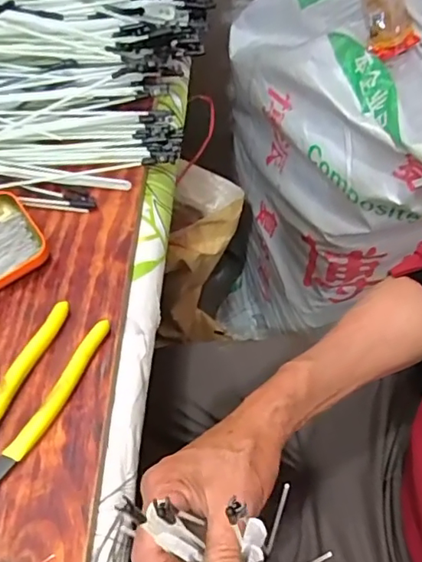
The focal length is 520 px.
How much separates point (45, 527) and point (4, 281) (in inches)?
7.57

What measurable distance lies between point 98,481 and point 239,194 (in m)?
0.473

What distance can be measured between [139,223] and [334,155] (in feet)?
0.992

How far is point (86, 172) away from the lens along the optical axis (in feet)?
1.577

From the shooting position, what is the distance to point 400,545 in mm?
440

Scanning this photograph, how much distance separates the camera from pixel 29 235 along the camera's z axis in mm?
460

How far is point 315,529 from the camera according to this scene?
0.477 meters

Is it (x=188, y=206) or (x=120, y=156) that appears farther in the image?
(x=188, y=206)

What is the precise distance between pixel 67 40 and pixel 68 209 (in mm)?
143

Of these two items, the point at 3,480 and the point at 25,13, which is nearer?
the point at 3,480

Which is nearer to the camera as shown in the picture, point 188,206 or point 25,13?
point 25,13

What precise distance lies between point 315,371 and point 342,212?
34.9cm

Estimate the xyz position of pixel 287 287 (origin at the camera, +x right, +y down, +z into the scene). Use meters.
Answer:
(0.128, 0.013, 0.867)

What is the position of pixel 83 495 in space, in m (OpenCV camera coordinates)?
(-0.088, 0.148, 0.353)

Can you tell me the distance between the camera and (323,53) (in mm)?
649

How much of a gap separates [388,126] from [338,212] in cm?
11.7

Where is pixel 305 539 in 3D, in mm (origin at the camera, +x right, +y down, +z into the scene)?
(92, 252, 475)

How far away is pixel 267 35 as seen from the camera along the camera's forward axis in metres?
0.737

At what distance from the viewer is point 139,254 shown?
46.4 cm

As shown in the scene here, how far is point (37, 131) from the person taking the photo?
1.619ft

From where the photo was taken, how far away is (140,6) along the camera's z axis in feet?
1.730

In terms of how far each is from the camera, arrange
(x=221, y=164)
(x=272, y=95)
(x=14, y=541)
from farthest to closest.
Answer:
(x=221, y=164)
(x=272, y=95)
(x=14, y=541)

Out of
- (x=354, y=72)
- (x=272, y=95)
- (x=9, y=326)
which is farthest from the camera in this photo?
(x=272, y=95)
